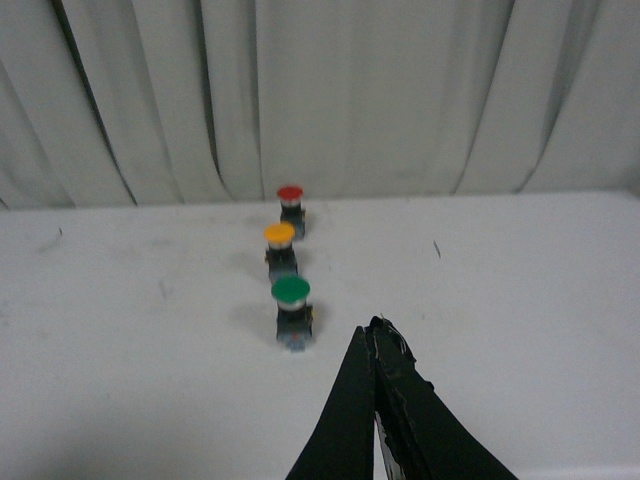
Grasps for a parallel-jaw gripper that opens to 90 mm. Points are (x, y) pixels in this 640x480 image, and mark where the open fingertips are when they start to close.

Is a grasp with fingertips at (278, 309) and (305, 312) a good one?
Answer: No

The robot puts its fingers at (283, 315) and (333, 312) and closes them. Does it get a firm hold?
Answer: No

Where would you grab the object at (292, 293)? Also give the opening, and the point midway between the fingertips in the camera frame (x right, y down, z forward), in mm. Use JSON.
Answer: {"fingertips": [[263, 312], [320, 307]], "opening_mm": 58, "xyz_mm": [-29, 67, 409]}

